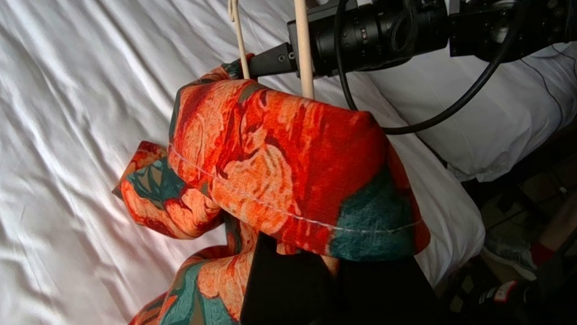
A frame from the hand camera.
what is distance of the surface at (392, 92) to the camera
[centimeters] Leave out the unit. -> 120.5
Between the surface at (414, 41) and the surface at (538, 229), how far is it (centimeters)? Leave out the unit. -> 146.0
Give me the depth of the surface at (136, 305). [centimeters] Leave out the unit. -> 37.9
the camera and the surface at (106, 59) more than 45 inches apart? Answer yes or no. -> No
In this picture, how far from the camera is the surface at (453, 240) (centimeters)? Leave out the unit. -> 63.1
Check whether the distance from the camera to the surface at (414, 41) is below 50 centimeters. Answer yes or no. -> Yes
